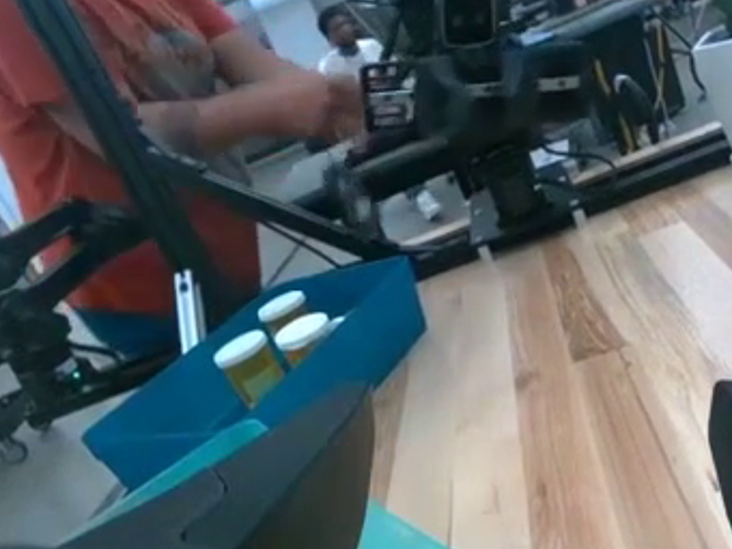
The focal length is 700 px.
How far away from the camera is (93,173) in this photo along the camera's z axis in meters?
0.88

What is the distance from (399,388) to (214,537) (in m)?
0.51

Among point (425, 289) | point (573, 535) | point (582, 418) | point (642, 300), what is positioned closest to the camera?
point (573, 535)

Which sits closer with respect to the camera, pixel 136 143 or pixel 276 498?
pixel 276 498

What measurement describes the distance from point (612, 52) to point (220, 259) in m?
0.81

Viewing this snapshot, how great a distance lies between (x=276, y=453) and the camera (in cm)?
8.3

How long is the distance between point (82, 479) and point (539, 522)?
123.36 inches

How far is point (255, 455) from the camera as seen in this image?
82 millimetres

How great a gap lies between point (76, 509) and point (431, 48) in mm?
2744

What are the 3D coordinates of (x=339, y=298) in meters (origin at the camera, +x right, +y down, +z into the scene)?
(-0.024, 0.024, 0.700)

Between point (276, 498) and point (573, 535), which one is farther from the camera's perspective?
point (573, 535)

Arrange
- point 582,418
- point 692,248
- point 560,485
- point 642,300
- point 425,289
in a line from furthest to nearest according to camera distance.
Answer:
1. point 425,289
2. point 692,248
3. point 642,300
4. point 582,418
5. point 560,485

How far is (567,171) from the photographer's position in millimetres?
823

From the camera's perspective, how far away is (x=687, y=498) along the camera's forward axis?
314 mm

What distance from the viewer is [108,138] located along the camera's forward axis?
0.77 m

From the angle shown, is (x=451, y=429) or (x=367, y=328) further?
(x=367, y=328)

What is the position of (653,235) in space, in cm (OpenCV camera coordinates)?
(26.6, -3.6, 61.4)

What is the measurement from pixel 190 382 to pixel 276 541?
0.60 metres

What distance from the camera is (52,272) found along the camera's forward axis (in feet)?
2.85

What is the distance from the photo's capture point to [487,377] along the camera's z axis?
20.22 inches

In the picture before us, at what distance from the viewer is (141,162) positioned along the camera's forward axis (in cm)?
78.0

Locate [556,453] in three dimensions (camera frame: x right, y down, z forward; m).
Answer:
(0.111, 0.104, 0.394)

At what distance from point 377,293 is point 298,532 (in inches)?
20.41
